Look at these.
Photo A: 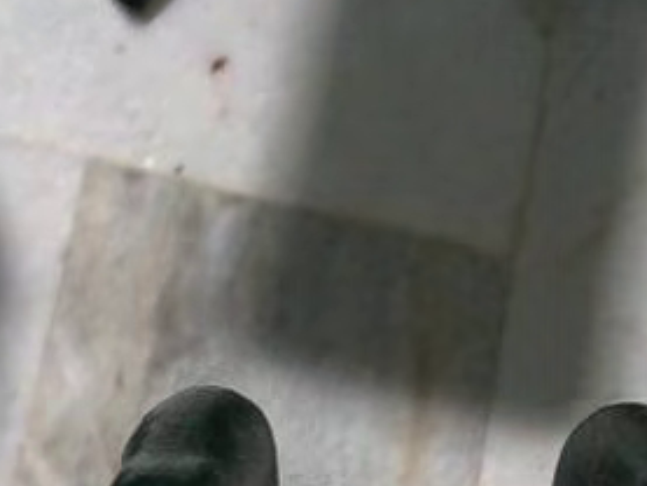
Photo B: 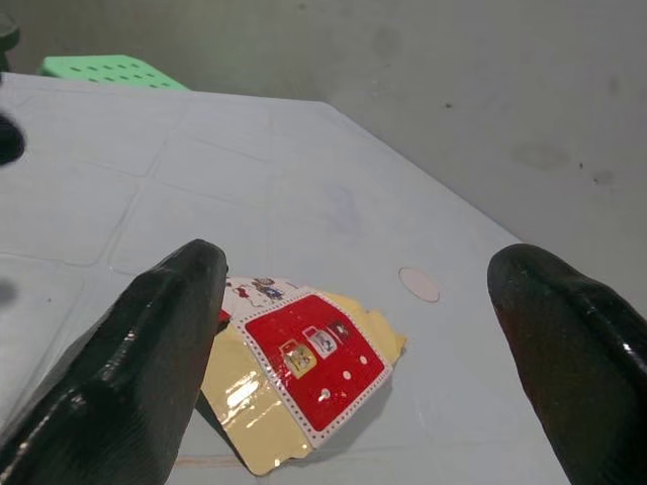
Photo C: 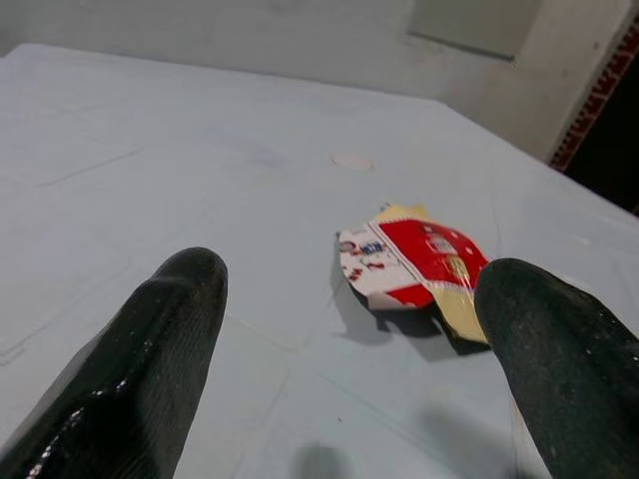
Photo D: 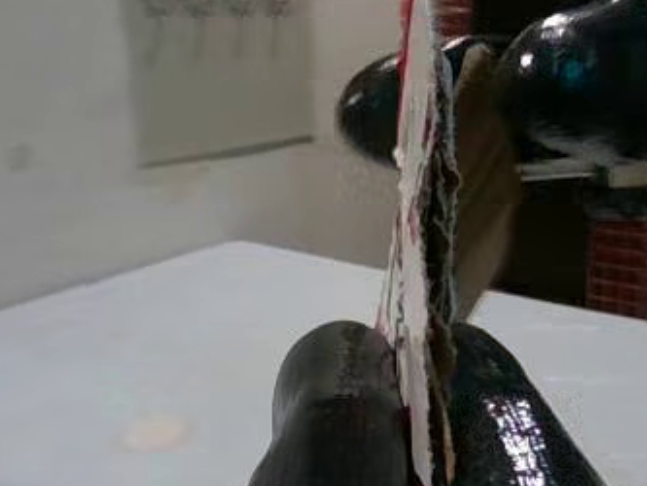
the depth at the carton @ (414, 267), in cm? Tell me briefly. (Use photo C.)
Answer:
It's about 24.8 cm away.
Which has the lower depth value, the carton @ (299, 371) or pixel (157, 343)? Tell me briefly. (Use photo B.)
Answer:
It's pixel (157, 343).
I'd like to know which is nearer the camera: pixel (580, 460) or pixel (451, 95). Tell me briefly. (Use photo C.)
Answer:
That would be pixel (580, 460).
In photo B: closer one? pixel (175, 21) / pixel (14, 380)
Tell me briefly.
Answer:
The nearer one is pixel (14, 380).
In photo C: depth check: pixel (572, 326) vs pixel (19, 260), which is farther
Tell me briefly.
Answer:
Pixel (19, 260).
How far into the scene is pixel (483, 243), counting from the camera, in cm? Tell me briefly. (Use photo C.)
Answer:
Its depth is about 34.9 cm.
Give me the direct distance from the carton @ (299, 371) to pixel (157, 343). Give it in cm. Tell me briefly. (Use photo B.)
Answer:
About 17.4 cm apart.
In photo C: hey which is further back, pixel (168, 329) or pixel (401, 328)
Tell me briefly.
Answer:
Pixel (401, 328) is the farther one.
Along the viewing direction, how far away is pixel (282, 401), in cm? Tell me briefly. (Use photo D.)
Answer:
7.7 cm, roughly.
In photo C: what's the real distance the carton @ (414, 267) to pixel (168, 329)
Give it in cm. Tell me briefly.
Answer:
approx 20.0 cm
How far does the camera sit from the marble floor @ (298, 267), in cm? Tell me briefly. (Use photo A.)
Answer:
Roughly 67.2 cm from the viewpoint.
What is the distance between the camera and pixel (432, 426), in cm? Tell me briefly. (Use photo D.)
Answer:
About 7.1 cm from the camera.
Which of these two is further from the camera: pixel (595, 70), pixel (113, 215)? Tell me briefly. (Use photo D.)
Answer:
Looks like pixel (113, 215).
